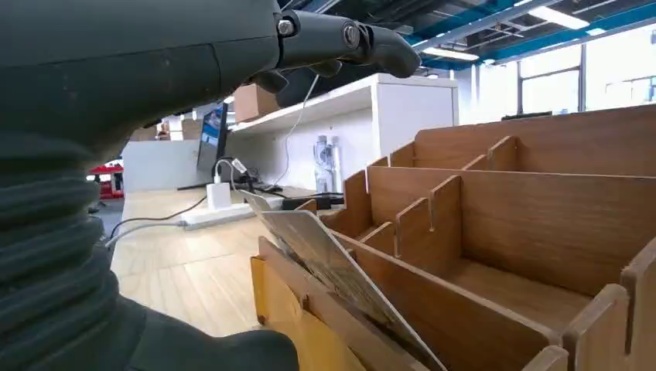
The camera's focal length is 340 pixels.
(1) What's the depth of point column 646, row 166 in this frame? Tell me briefly.
Solution: 6.1 in, roughly.
(2) how far away is the organiser at column 503, row 217 from the camera in this shot
Answer in a sentence.
Solution: That's 6.7 in.
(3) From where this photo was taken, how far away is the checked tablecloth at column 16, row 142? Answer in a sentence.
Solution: There isn't a checked tablecloth in this view.
